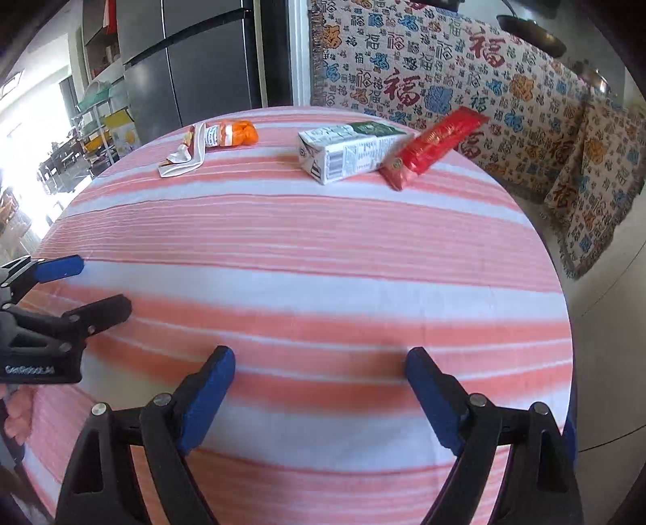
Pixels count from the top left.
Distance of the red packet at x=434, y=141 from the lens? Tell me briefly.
Somewhere near 183 mm.
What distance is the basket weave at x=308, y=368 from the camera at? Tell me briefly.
I can't spot any basket weave.
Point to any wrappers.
x=202, y=148
